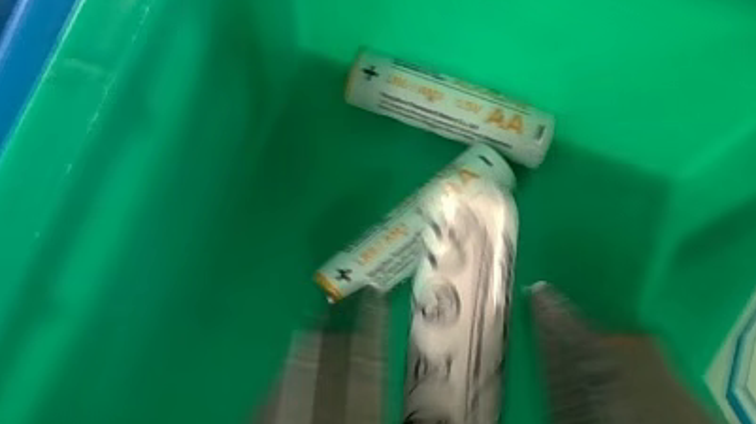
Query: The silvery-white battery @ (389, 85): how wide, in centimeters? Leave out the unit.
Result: 1.4
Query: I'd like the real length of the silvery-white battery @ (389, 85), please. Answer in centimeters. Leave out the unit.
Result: 5.1
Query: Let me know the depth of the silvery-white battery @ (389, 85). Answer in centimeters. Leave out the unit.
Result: 18.1
